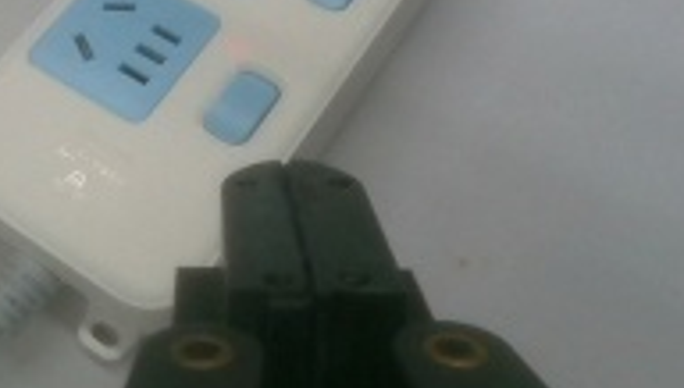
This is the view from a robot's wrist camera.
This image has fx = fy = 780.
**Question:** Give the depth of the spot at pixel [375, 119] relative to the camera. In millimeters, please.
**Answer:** The spot at pixel [375, 119] sits about 205mm away.

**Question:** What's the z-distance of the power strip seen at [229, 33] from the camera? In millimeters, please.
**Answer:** I'd estimate 177mm.

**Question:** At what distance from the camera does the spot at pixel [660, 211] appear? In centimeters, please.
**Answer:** Depth: 20.3cm.

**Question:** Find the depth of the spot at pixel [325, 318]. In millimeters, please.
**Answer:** About 83mm from the camera.

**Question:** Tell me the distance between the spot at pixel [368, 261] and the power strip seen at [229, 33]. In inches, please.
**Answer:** That's roughly 4.0in.

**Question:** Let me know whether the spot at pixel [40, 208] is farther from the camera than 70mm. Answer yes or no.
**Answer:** Yes.

